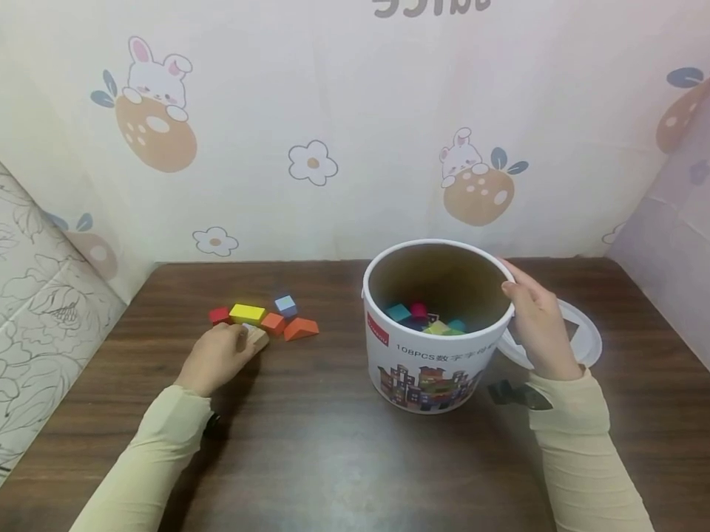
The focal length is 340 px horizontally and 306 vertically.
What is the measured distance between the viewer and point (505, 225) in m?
0.672

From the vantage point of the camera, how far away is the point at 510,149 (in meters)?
0.570

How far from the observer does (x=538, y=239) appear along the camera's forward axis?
26.98 inches

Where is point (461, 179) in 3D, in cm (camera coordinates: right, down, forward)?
(19.5, -17.7, 62.6)

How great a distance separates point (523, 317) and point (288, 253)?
20.71 inches

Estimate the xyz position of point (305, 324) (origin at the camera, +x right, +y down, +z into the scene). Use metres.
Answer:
(-0.085, 0.114, 0.604)

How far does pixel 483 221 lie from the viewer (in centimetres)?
66.8

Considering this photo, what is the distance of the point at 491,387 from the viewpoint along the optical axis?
1.344ft

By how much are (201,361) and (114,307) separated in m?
0.343

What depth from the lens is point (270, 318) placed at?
2.000ft

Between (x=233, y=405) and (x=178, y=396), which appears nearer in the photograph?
(x=178, y=396)

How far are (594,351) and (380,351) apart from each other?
1.229 ft

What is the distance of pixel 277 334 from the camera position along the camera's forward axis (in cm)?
59.8

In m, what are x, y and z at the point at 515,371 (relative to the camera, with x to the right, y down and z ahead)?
(0.245, 0.179, 0.518)

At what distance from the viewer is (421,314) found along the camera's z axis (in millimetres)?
558

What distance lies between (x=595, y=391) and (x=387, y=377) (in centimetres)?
23.2

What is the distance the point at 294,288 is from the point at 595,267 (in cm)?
63.3

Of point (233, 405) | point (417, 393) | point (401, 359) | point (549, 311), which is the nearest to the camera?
point (549, 311)

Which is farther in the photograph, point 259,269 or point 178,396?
point 259,269

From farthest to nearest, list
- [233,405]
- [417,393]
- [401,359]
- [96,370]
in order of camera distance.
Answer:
[96,370] → [233,405] → [417,393] → [401,359]

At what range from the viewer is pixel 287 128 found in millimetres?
657

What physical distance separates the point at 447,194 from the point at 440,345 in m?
0.390

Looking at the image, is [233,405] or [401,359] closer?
[401,359]
